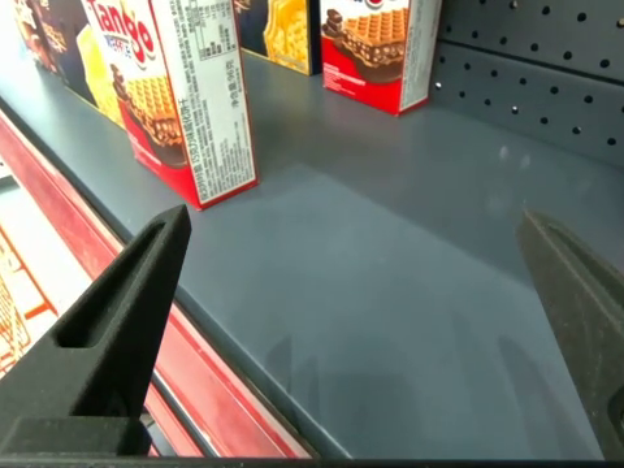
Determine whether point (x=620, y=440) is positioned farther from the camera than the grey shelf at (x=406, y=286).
no
